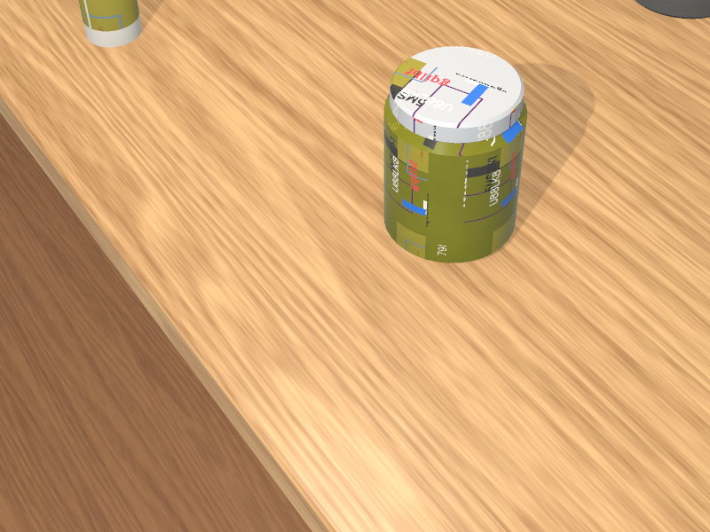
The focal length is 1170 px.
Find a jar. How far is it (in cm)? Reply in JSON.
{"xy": [453, 153], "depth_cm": 67.8}
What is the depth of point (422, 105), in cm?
68.0
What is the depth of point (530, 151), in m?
0.827
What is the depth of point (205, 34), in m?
0.935
